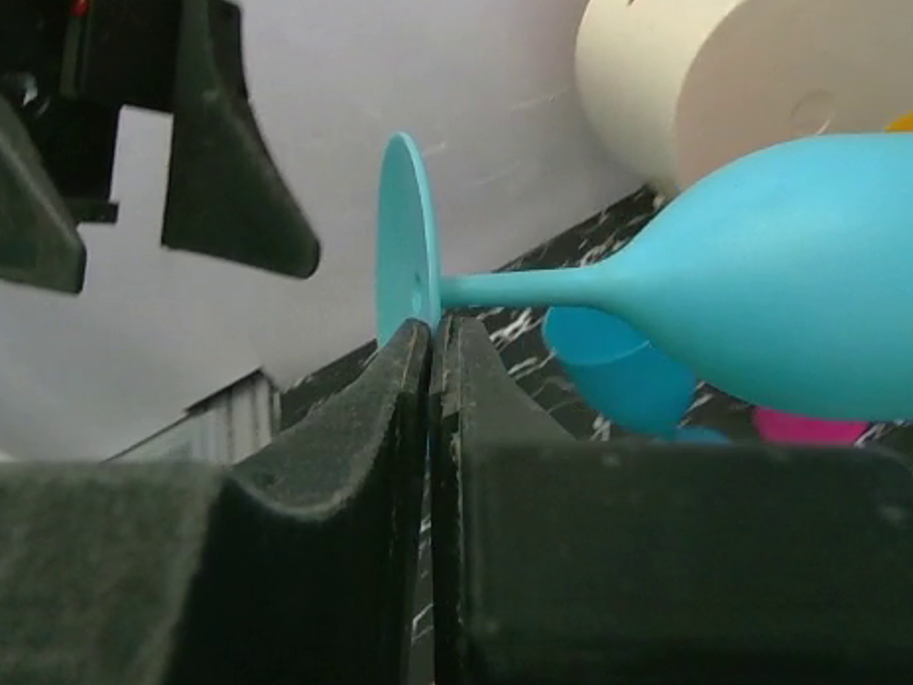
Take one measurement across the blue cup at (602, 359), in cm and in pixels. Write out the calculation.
Real size ≈ 10.3 cm
Opposite edges: (546, 317), (679, 418)
Apparent size = sqrt((679 - 546)^2 + (418 - 317)^2) = 167 px
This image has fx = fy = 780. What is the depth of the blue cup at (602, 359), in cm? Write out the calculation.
Distance from the camera = focal length * real size / apparent size = 780 * 10.3 / 167 = 48.1 cm
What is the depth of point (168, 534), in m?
0.032
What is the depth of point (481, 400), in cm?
9.8
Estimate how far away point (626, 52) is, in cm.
59.1
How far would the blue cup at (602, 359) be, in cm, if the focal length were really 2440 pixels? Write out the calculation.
Distance from the camera = focal length * real size / apparent size = 2440 * 10.3 / 167 = 150.5 cm
